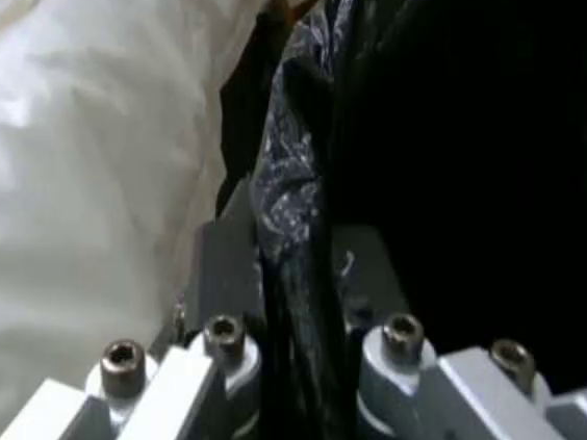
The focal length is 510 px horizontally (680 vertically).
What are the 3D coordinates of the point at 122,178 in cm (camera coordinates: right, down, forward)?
(-14.2, -2.6, 40.4)

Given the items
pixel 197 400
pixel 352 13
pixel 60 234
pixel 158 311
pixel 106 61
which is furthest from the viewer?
pixel 106 61

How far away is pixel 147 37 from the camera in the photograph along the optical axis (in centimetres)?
54.3

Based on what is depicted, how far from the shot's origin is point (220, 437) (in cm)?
8.6

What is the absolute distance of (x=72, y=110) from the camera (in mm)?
377

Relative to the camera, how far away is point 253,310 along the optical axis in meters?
0.10

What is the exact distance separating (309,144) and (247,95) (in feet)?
3.33

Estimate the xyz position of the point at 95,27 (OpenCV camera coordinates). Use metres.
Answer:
(-0.195, -0.143, 0.476)

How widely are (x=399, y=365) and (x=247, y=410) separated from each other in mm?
28

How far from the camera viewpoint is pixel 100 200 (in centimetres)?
36.2

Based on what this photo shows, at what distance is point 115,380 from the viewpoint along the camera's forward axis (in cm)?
8.5

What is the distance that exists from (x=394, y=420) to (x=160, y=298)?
0.33m

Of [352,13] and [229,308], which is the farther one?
[352,13]

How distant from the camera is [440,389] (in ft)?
0.28

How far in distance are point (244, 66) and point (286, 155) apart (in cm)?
106.9

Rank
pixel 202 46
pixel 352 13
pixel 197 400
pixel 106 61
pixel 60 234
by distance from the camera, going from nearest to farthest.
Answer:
pixel 197 400 < pixel 352 13 < pixel 60 234 < pixel 106 61 < pixel 202 46

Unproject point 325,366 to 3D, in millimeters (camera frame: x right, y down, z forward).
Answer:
(6, 21, 100)

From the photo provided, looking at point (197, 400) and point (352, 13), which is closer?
point (197, 400)

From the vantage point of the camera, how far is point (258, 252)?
11.5 cm

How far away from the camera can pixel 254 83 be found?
1219 millimetres

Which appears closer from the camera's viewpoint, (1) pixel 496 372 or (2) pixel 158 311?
(1) pixel 496 372

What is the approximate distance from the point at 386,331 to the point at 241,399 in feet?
0.09

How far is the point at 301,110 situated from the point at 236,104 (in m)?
0.90
